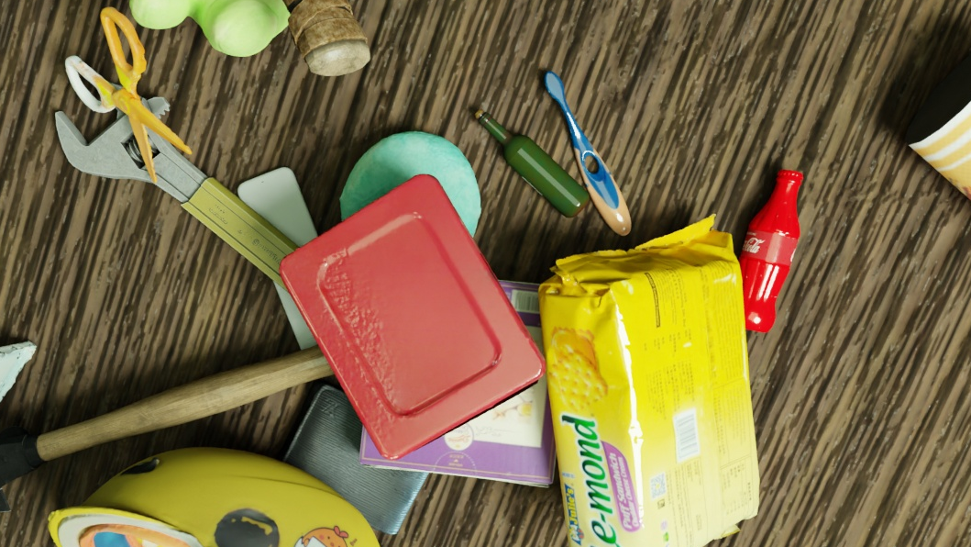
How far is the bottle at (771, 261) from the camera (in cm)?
62.5
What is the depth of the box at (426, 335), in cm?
56.6
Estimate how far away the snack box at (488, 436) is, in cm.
62.8
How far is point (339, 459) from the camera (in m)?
0.65
